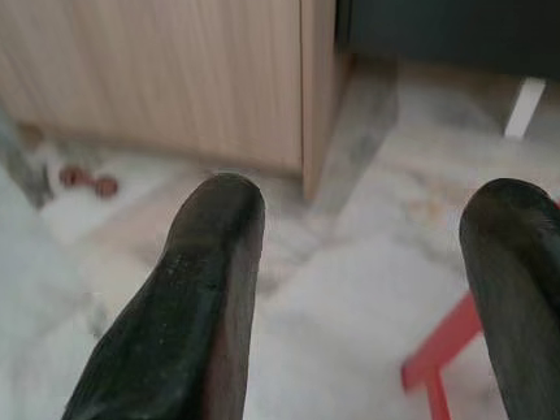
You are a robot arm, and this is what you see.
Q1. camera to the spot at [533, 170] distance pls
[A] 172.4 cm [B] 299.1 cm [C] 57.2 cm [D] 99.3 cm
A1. [D]

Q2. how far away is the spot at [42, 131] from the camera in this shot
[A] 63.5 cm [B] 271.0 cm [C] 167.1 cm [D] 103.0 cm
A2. [D]

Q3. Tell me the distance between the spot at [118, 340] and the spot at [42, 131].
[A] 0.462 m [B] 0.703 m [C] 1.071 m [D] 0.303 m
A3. [C]

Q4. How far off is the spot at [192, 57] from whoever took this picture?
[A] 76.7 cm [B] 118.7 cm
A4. [A]

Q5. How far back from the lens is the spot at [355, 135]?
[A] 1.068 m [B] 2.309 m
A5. [A]

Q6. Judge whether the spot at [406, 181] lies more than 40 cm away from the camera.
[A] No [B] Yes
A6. [B]

